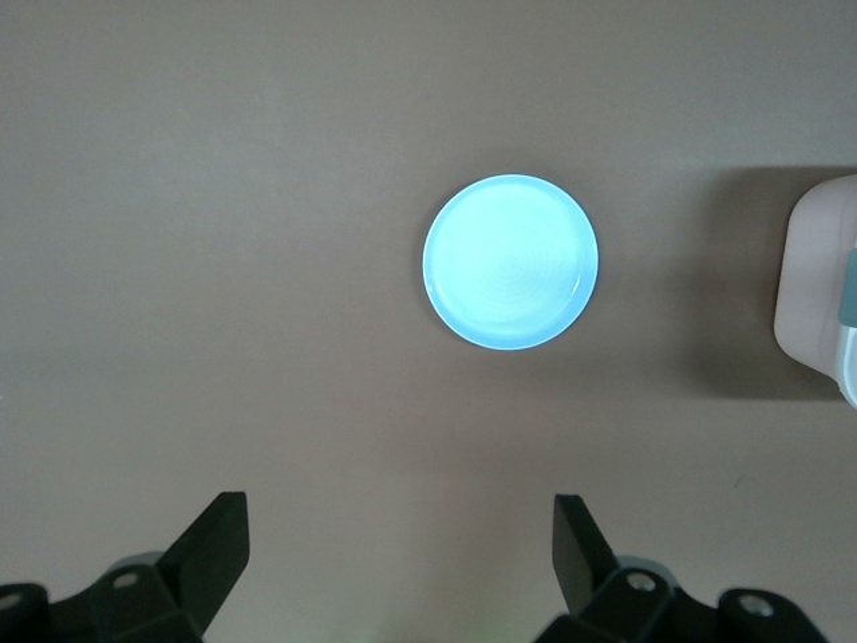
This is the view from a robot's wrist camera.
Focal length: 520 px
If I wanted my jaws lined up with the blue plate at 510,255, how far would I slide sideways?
right: 9.4 cm
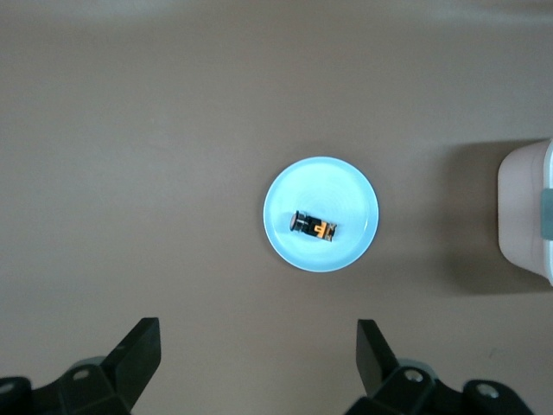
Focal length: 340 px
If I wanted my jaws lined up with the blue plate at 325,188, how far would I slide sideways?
right: 8.5 cm
